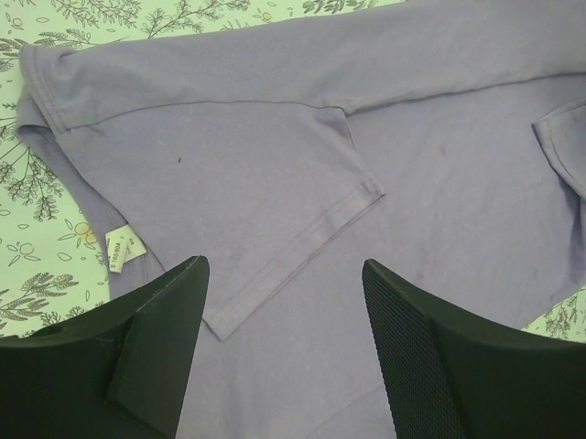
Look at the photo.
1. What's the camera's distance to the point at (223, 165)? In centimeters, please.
About 29.0 cm.
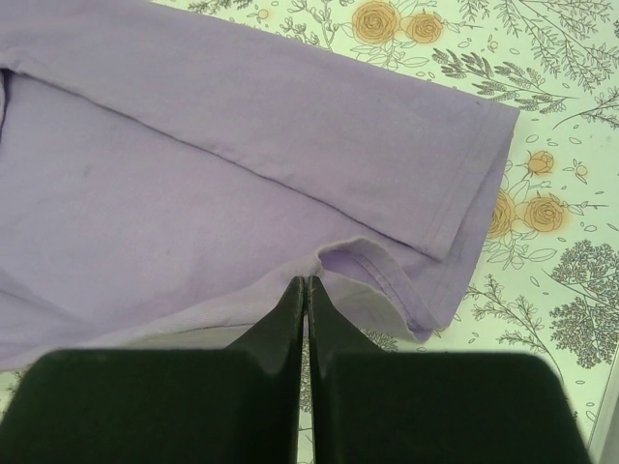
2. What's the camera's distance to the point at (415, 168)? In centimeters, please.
About 29.2 cm.
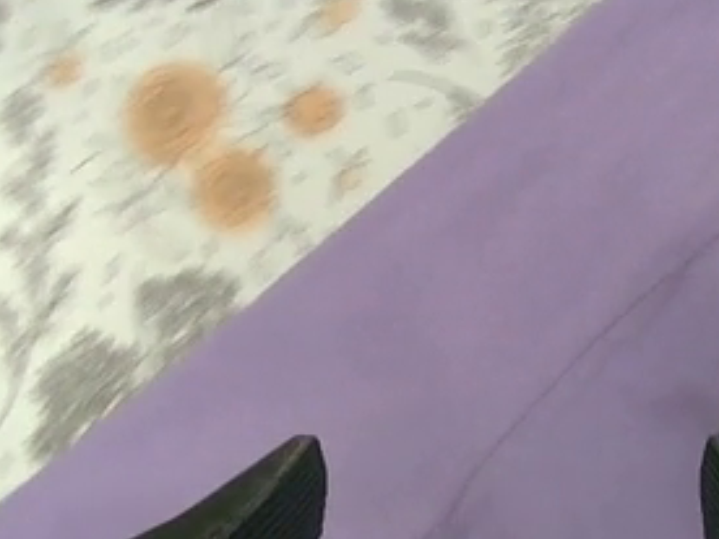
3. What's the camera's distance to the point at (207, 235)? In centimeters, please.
About 36.4 cm.
